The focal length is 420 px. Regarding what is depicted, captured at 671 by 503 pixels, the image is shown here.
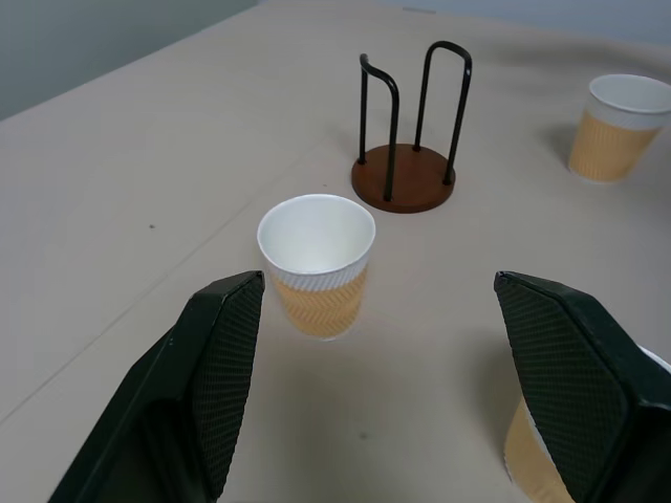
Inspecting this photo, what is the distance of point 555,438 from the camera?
0.077 meters

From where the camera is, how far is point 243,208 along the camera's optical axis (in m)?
0.403

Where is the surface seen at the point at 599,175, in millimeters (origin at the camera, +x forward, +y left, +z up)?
(397, -256, 76)

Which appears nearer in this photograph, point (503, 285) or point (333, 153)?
point (503, 285)

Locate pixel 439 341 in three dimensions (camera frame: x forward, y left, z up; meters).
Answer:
(0.296, -0.075, -0.063)

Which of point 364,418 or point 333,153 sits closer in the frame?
point 364,418

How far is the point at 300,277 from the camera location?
0.237 meters

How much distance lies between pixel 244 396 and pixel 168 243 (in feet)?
1.047

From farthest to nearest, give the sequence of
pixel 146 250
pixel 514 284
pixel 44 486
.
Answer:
pixel 146 250, pixel 44 486, pixel 514 284

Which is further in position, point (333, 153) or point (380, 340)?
point (333, 153)

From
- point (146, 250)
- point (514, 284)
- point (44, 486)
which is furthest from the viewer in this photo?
point (146, 250)

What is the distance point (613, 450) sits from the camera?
0.061m

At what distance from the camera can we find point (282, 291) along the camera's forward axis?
0.265 meters

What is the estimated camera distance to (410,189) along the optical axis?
394mm

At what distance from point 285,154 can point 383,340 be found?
0.251 meters

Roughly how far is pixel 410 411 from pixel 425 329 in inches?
2.46

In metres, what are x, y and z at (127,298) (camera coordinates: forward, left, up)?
(0.336, 0.170, -0.037)

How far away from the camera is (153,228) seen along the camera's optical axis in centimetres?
39.1

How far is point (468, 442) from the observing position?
248mm

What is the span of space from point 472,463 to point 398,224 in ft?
0.667

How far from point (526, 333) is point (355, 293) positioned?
18.4 centimetres

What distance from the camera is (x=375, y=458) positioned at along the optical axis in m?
0.245

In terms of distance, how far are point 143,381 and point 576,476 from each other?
2.90 inches
